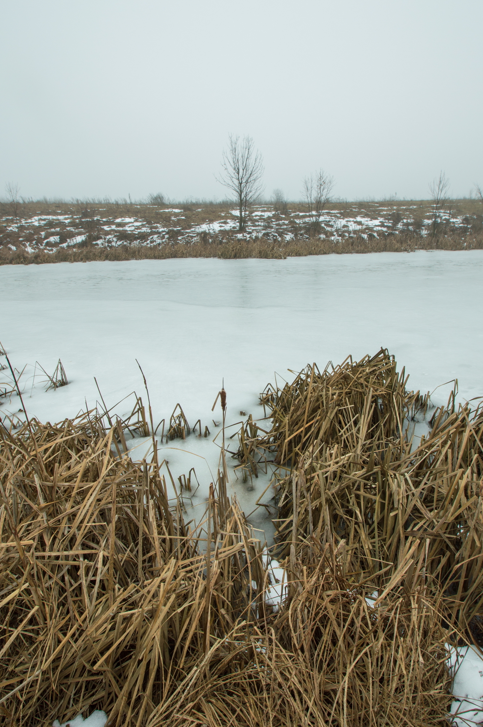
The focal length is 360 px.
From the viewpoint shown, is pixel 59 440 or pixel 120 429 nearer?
pixel 59 440

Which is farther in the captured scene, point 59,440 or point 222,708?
point 59,440

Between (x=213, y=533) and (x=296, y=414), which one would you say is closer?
(x=213, y=533)

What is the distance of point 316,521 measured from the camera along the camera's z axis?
1.32 meters

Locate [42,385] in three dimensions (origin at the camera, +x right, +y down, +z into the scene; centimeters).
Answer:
(-143, 16, 256)

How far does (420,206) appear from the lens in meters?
31.3

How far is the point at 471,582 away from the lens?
106cm

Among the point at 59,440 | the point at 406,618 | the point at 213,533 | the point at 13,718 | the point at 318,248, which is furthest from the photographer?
the point at 318,248

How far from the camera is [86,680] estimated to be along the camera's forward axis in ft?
2.68

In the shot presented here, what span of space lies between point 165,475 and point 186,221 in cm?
2186

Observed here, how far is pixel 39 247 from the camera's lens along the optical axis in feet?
55.5

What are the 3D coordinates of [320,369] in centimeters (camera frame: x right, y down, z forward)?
(58, 5, 265)

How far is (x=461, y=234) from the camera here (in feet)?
60.7

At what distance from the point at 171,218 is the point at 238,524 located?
23.6m

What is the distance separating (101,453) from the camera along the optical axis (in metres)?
1.53

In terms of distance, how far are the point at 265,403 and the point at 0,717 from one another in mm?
1591

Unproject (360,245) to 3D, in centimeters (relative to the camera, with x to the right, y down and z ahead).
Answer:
(409, -399, 1259)

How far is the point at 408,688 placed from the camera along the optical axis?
2.54 feet

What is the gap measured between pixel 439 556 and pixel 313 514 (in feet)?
1.37

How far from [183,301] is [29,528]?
4.43m

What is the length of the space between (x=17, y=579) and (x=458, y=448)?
1.65 metres

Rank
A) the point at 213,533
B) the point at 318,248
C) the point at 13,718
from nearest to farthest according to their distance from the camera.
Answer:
the point at 13,718
the point at 213,533
the point at 318,248

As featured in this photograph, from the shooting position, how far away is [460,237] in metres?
16.9
